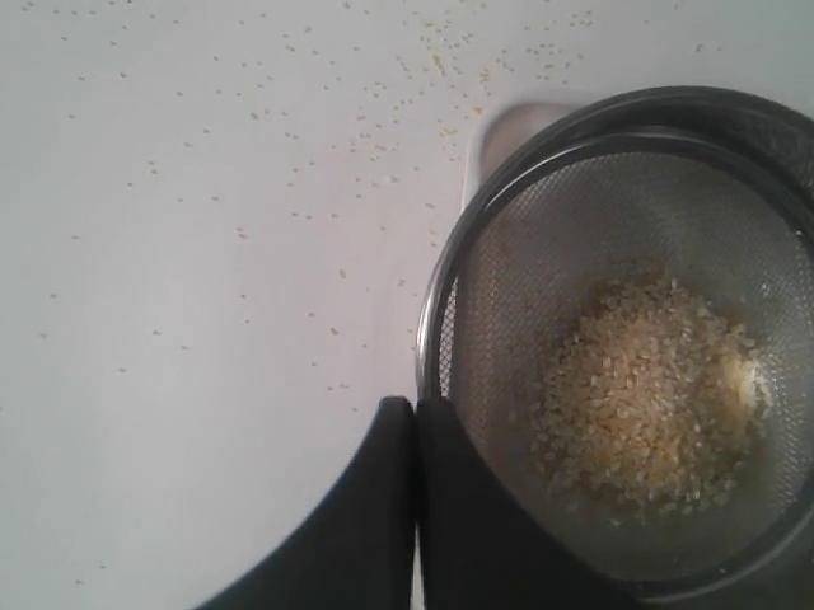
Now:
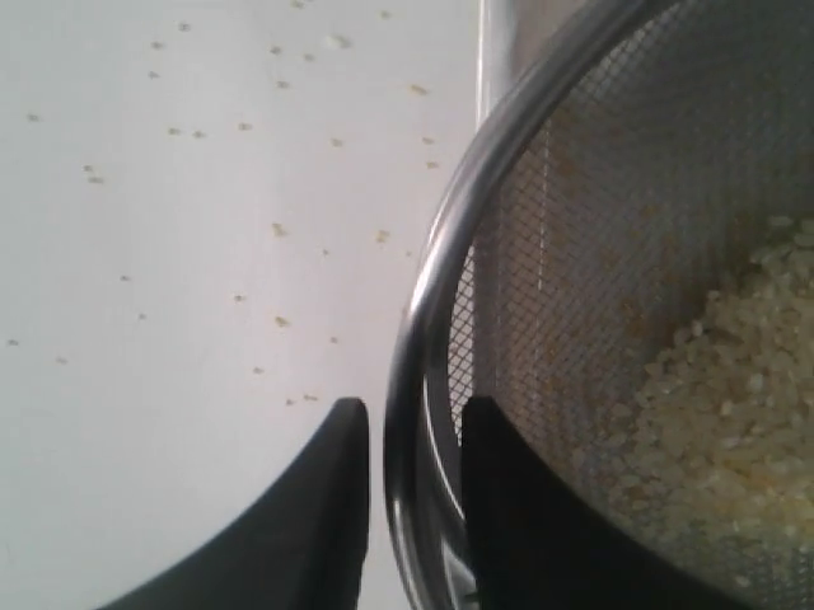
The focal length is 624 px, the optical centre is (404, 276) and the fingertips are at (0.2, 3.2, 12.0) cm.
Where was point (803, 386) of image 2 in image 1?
[631, 364]
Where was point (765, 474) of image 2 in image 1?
[618, 425]
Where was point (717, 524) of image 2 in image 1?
[597, 471]
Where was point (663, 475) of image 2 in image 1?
[562, 434]
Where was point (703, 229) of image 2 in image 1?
[577, 290]
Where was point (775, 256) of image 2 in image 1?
[613, 299]
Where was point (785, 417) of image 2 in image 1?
[624, 383]
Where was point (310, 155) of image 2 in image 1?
[367, 234]
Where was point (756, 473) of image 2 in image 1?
[613, 426]
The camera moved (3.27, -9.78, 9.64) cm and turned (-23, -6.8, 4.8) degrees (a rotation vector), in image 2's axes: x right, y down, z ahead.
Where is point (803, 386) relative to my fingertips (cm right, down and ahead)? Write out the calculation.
Same point in image 1: (631, 364)
Lens distortion: small
Without the rotation = (631, 364) rotated by (23, 6.8, -4.8) degrees = (725, 82)
Disparity in y = 82 − 386 = -304 px
Pixels from centre = 82 − 276 = -194 px
Depth = (focal length × move down − pixels from centre × move ahead) / disparity = (624 × (-9.78) − (-194) × 9.64) / (-304) = (-6102.72 − (-1870.16)) / (-304) = -4232.56 / (-304) = 13.9 cm
Right of the camera = (x − centre x) × depth / focal length = (803 − 404) × 13.9 / 624 = 8.9 cm
Down from the camera = (y − centre y) × depth / focal length = (386 − 276) × 13.9 / 624 = 2.5 cm
From the fingertips = (right, down, depth) − fingertips = (8.9, 2.5, 13.9) − (0.2, 3.2, 12.0) = (8.7, -0.7, 1.9) cm
Would closing now pinch that exact spot? no
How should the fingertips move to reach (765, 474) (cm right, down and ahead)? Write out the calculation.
Same point in image 1: (618, 425)
Lens distortion: small
Without the rotation = (618, 425) rotated by (23, 6.8, -4.8) degrees = (705, 149)
Disparity in y = 149 − 474 = -325 px
Pixels from centre = 149 − 276 = -127 px
Depth = (focal length × move down − pixels from centre × move ahead) / disparity = (624 × (-9.78) − (-127) × 9.64) / (-325) = (-6102.72 − (-1224.28)) / (-325) = -4878.44 / (-325) = 15.0 cm
Right of the camera ≈ 8.5 cm
Down from the camera ≈ 4.7 cm
From the fingertips = (right, down, depth) − fingertips = (8.5, 4.7, 15.0) − (0.2, 3.2, 12.0) = (8.3, 1.5, 3.0) cm
Would closing now pinch that exact spot? no
